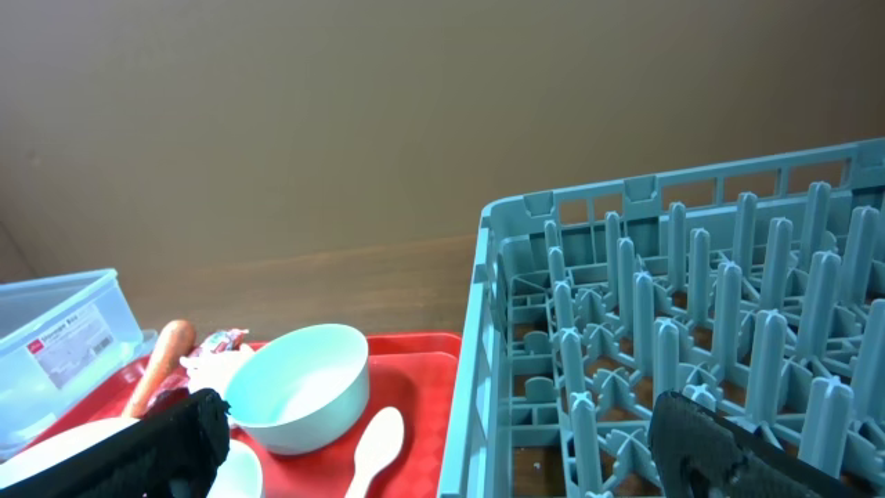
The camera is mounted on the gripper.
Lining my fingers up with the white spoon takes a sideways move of 4.4 cm to the left.
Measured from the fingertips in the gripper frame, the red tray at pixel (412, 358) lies 2.6 cm to the left, 20.0 cm down and 26.9 cm forward.
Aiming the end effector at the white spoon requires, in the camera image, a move down.
